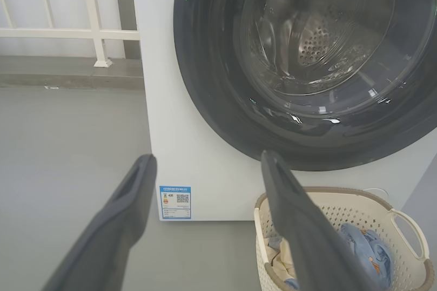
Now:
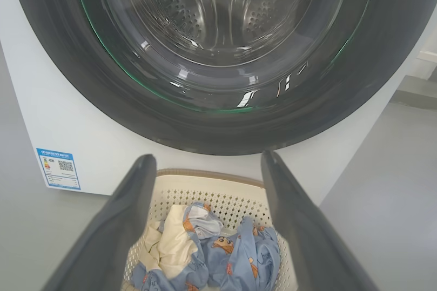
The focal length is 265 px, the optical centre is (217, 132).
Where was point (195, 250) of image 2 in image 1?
hidden
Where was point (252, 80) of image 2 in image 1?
[349, 104]
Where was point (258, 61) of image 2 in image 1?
[351, 88]
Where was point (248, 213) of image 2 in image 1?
[345, 220]
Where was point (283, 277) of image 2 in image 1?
[399, 270]
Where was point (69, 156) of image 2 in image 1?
[188, 189]
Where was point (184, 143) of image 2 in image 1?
[300, 164]
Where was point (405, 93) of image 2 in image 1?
hidden
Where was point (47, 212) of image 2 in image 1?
[166, 243]
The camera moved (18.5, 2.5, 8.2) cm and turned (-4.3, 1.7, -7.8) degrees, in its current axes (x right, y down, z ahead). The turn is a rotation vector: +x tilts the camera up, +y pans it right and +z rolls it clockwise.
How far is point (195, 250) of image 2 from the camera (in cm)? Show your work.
Same point in image 1: hidden, so can't triangulate
Depth by eye: about 46.4 cm
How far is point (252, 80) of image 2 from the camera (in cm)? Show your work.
Same point in image 1: (349, 104)
Lens distortion: small
Without the rotation = (349, 104) rotated by (4.3, -1.7, 7.8) degrees = (344, 102)
Disparity in x = 344 - 252 = 92 px
Pixels from centre = 344 - 217 = 127 px
Depth = (focal length * move right - pixels from centre * move ahead) / disparity = (265 * 18.5 - 127 * 8.2) / 92 = (4902.5 - 1041.4) / 92 = 3861.1 / 92 = 42.0 cm
